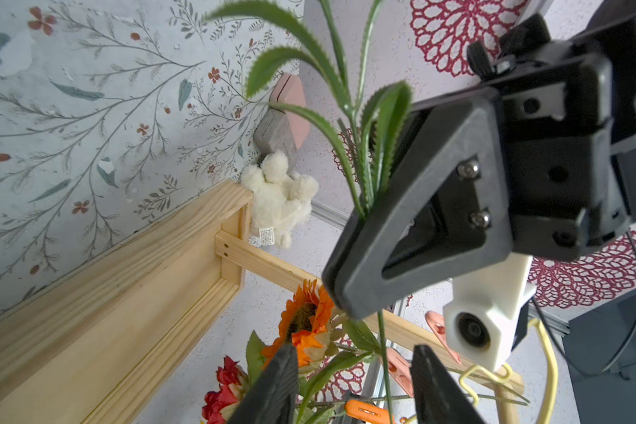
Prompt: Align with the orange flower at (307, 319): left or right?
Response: From what I can see, left.

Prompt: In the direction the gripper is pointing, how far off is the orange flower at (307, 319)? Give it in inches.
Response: About 4.6 inches along the axis.

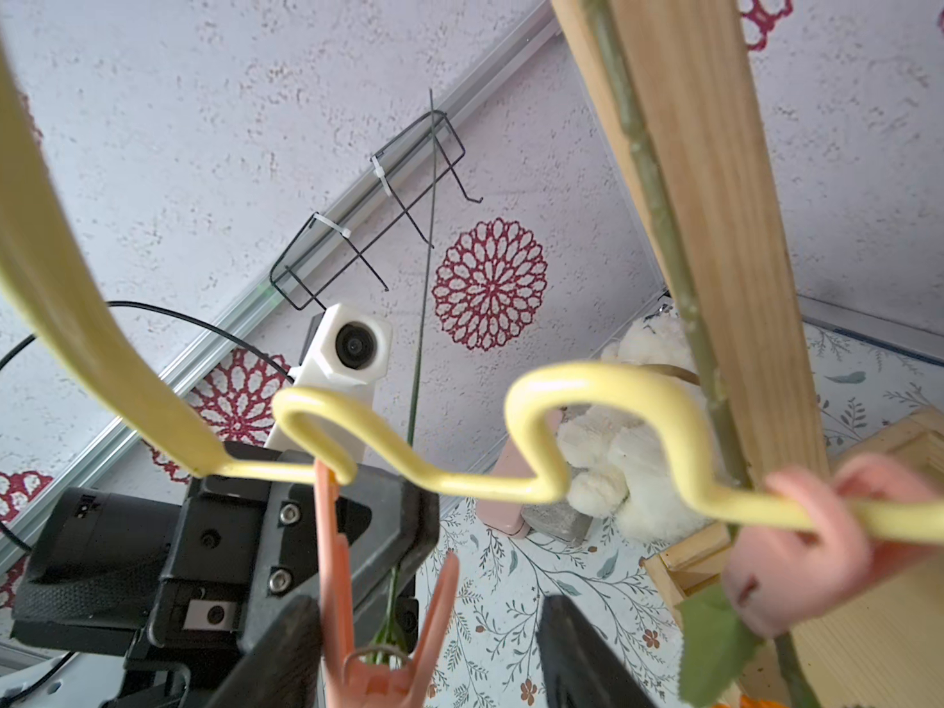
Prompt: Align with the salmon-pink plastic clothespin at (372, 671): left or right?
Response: From what I can see, left.

